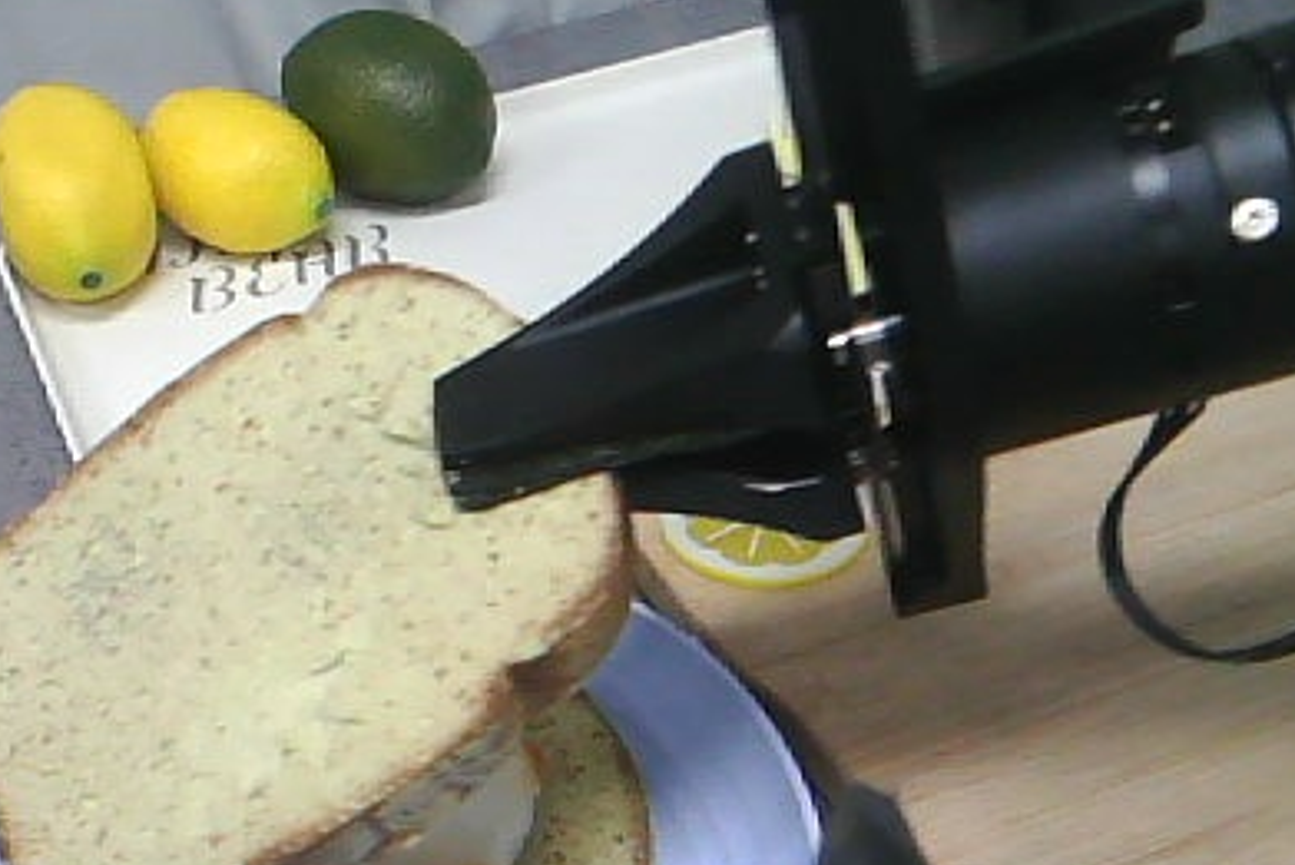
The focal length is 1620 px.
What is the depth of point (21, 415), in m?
0.558
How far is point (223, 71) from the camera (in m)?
0.725
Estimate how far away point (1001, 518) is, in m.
0.441
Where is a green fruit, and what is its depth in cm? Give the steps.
Pixel: (389, 87)
Opposite edges: (340, 19), (454, 194)
Size in the image = sqrt((454 - 340)^2 + (194 - 19)^2) = 209 px
Physical size ≈ 7.6 cm
Depth = focal length * physical size / size in the image = 1620 * 7.6 / 209 = 58.9 cm
